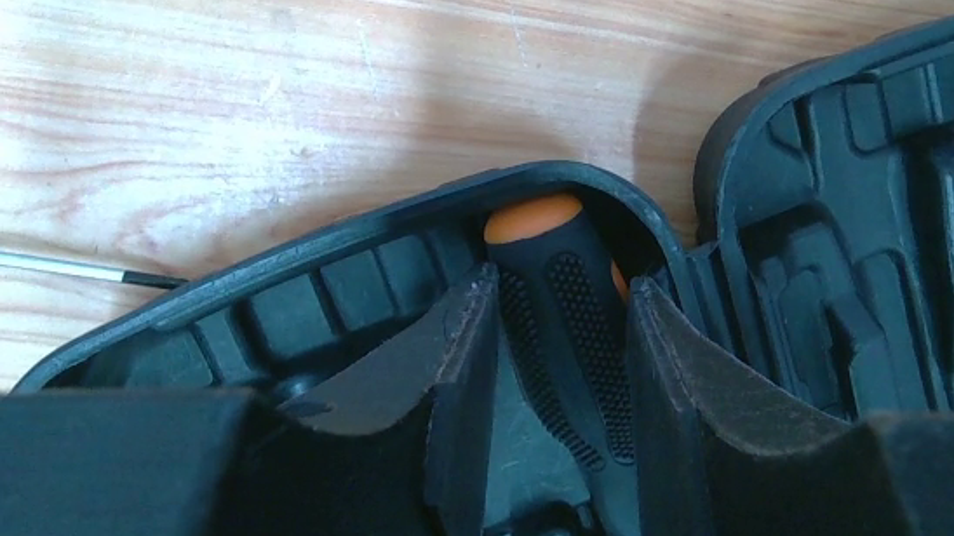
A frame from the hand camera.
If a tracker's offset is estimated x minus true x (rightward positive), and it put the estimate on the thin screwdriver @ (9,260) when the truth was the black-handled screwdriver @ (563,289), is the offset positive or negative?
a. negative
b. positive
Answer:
a
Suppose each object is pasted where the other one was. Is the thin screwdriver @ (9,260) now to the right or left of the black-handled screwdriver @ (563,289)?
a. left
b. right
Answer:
b
